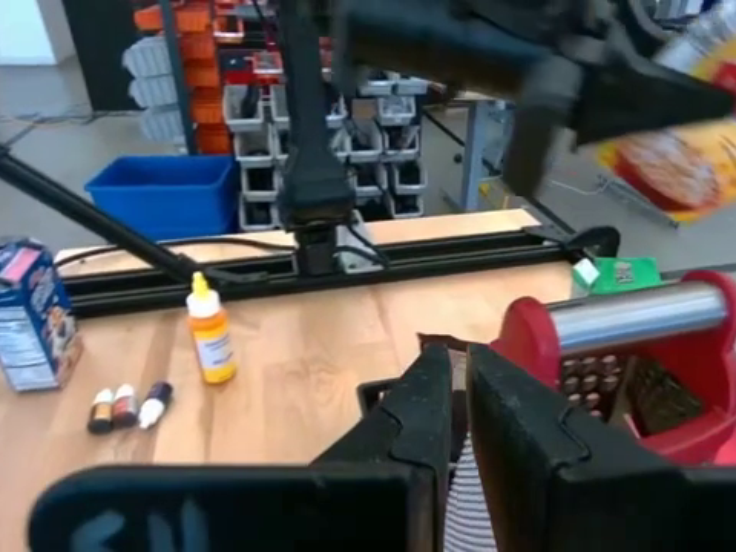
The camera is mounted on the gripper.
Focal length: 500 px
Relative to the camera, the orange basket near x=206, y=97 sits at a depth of 243.1 centimeters.
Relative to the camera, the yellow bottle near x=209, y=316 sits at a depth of 45.9 centimeters.
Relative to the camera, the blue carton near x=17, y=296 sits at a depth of 42.5 centimeters.
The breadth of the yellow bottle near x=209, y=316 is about 3.4 centimeters.
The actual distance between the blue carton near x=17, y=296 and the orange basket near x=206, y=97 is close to 229.9 centimeters.
